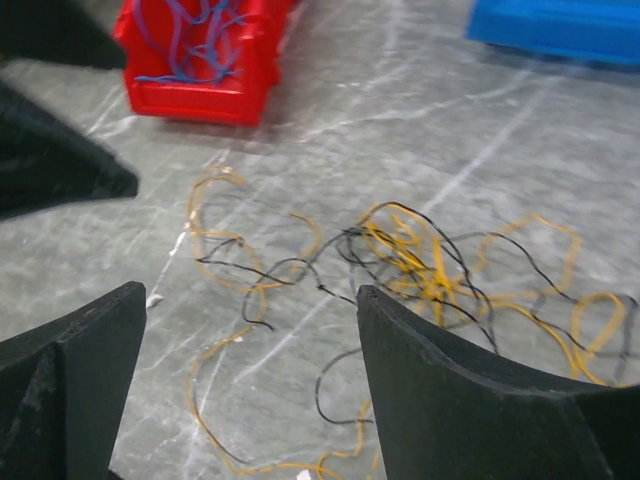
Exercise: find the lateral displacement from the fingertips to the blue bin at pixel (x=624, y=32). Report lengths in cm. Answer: It's 23.4 centimetres right.
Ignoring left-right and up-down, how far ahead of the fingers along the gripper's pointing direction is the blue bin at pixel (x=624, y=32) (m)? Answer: Around 0.196 metres forward.
